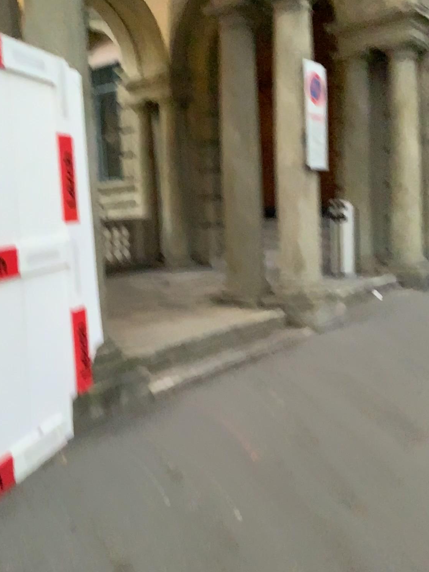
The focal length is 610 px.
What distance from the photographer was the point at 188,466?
316cm

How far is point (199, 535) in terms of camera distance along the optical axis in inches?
99.4

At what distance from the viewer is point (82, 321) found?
3.49 metres

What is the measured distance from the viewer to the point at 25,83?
9.59 ft

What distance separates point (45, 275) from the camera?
316 cm

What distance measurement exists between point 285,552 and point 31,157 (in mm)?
2137

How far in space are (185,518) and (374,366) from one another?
2654 mm

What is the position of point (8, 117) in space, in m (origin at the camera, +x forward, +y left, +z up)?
(2.81, 0.98, 0.80)

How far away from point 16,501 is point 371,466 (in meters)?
1.72

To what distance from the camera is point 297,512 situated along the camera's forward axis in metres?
2.69

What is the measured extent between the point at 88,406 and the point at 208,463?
35.4 inches

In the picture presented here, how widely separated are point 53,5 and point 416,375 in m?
3.62

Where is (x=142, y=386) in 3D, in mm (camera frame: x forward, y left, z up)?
(4078, 480, -669)

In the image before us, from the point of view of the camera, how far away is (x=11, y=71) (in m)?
2.79

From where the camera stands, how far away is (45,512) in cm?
272

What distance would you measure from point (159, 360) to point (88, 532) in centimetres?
212

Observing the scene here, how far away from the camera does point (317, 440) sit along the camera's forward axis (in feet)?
11.4

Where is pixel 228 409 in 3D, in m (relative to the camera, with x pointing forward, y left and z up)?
(4.02, -0.09, -0.80)
